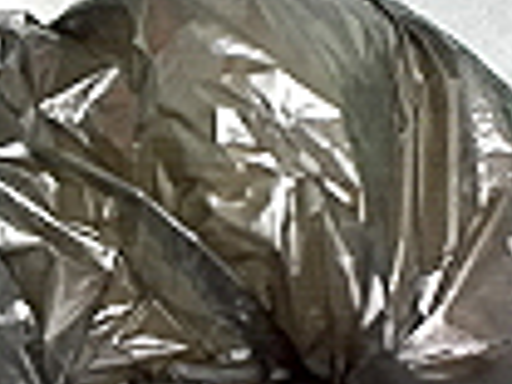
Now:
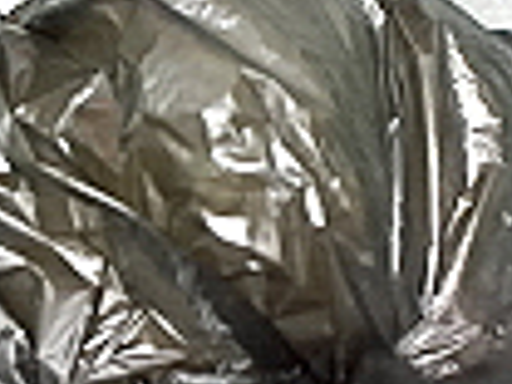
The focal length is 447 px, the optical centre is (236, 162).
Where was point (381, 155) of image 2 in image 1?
moved
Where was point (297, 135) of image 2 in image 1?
moved
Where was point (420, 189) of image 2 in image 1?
moved
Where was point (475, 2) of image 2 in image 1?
hidden
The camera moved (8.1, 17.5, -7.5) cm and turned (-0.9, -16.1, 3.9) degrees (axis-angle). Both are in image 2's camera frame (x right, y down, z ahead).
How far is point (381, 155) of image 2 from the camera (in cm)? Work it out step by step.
In image 1: it moved, so can't triangulate
Depth by eye ≈ 12.7 cm
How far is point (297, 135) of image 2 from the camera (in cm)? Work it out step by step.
In image 1: it moved, so can't triangulate
Depth by eye ≈ 12.1 cm
